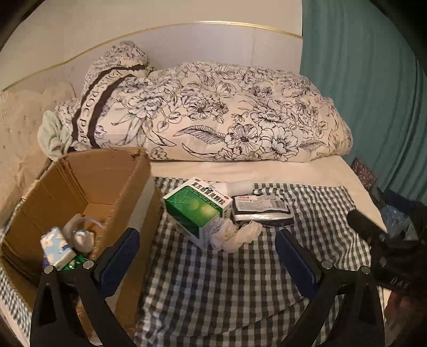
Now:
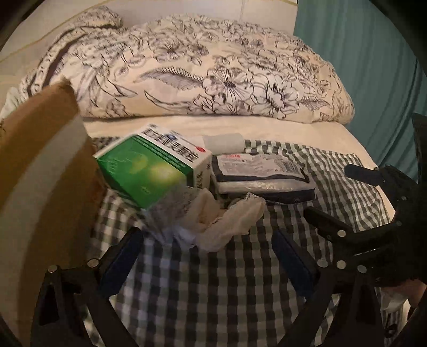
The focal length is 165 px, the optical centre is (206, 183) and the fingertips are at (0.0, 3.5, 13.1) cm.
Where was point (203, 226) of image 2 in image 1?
[226, 238]
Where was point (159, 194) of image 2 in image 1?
[206, 221]
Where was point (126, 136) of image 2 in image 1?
[182, 186]
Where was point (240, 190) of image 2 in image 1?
[246, 219]
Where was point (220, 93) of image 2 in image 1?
[237, 147]
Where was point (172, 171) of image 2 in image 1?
[212, 210]
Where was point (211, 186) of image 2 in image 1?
[231, 217]
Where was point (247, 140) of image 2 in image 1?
[255, 183]
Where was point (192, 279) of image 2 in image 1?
[218, 269]
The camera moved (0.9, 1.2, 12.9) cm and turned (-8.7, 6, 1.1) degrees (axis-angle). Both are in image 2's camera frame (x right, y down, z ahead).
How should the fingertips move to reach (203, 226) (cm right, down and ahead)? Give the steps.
In image 1: (226, 238)
Lens distortion: too large to triangulate
Depth by eye: about 12.7 cm
Right of the camera: about -0.2 cm
Down from the camera: about 3.5 cm
From the fingertips = (right, down, depth) - fingertips = (-0.2, 3.5, 12.7) - (0.0, 3.5, 13.1) = (-0.2, 0.0, -0.4) cm
Would the fingertips close on that exact spot? yes
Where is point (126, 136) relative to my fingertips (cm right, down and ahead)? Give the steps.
In image 1: (182, 186)
Lens distortion: too large to triangulate
Depth by eye: about 15.0 cm
Right of the camera: about -8.2 cm
Down from the camera: about -4.8 cm
From the fingertips = (right, down, depth) - fingertips = (-8.2, -4.8, 15.0) - (0.0, 3.5, 13.1) = (-8.2, -8.3, 1.9) cm
Would the fingertips close on that exact spot? no
